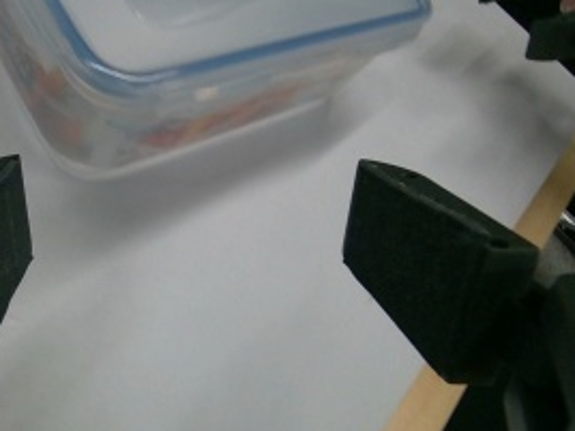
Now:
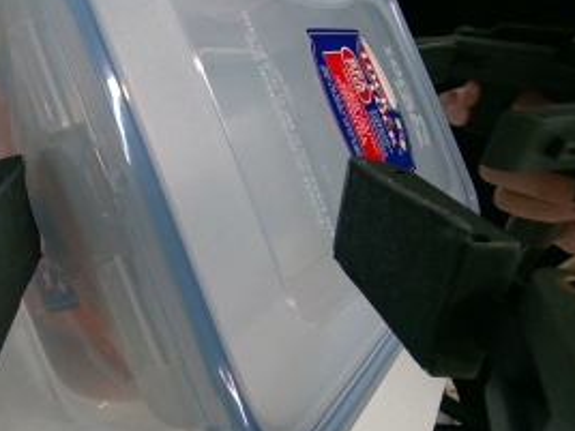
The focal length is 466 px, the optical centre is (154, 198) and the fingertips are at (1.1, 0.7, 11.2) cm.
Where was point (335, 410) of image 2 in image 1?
[188, 66]
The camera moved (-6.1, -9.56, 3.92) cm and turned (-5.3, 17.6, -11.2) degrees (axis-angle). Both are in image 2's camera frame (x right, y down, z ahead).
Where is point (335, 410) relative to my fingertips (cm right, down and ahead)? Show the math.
Same point in image 1: (188, 66)
Lens distortion: small
Corrected for the turn = (188, 66) rotated by (5.3, -17.6, 11.2) degrees = (74, 11)
Parallax in y = 11 - 410 = -399 px
Pixels from centre = 11 - 198 = -187 px
Depth = (focal length · move down - pixels from centre · move ahead) / parallax = (466 · (-9.56) - (-187) · 3.92) / (-399) = (-4454.96 - (-733.04)) / (-399) = -3721.92 / (-399) = 9.3 cm
Right of the camera = (x - centre x) · depth / focal length = (335 - 154) · 9.3 / 466 = 3.6 cm
Down from the camera = (y - centre y) · depth / focal length = (410 - 198) · 9.3 / 466 = 4.2 cm
From the fingertips = (right, down, depth) - fingertips = (3.6, 4.2, 9.3) - (1.1, 0.7, 11.2) = (2.5, 3.5, -1.9) cm
Between the fingers? no
